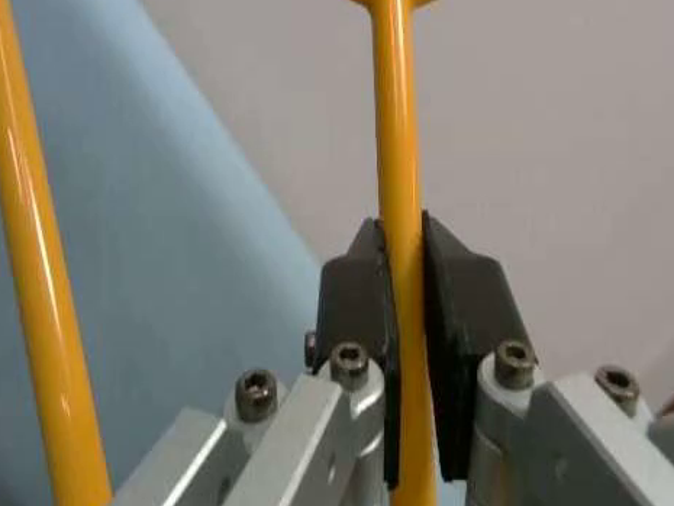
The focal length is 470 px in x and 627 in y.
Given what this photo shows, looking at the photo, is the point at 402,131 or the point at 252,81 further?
the point at 252,81

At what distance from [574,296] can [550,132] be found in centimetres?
16.8

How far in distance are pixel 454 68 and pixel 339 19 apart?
0.15 metres

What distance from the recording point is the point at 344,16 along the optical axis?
57.4 centimetres

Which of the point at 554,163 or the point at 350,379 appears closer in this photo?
the point at 350,379

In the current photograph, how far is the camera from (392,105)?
4.94 inches

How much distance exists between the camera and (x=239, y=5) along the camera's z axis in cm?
56.8

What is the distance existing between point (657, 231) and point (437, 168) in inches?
12.09

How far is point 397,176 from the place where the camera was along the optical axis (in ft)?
0.40

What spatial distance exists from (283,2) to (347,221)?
0.698ft

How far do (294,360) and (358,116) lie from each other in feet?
0.77

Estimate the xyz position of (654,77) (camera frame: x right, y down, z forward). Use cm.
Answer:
(41.0, -17.0, 58.5)

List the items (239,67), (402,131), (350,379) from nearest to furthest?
(350,379) → (402,131) → (239,67)

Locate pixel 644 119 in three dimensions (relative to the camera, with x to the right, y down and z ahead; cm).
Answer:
(40.0, -13.0, 59.1)

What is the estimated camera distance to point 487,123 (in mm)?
591

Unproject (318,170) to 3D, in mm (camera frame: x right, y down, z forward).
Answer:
(-23, -77, 590)

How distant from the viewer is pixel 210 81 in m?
0.57

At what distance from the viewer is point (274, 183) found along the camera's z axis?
591mm

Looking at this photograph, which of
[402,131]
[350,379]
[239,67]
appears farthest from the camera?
[239,67]

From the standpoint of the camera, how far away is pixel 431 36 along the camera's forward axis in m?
0.58

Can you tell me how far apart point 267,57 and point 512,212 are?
344 mm

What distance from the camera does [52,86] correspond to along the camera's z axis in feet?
1.74
